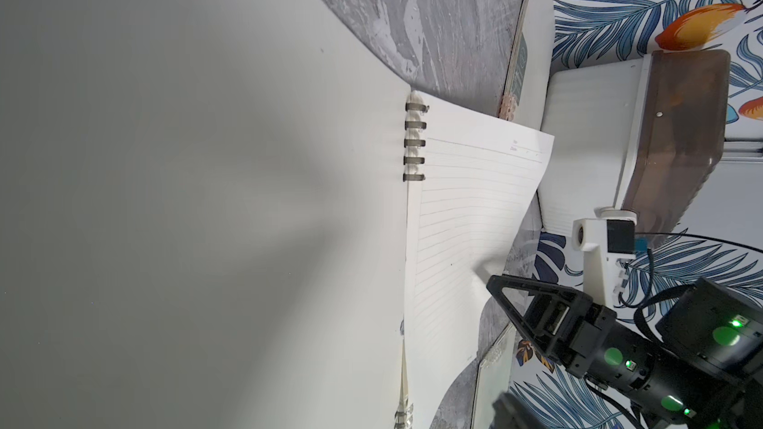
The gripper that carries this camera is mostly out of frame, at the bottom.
the move, not forward, that aims the claw at the page @ 485,156? Use a full sentence.

The gripper is lined up with the page @ 485,156 once it moves 9.4 cm right and 2.1 cm up.

how far ahead of the gripper tips is the page @ 485,156 along its axis
Use a full sentence.

In the pointing direction, the distance still to close between the jaws and the page @ 485,156 is 24.0 cm.

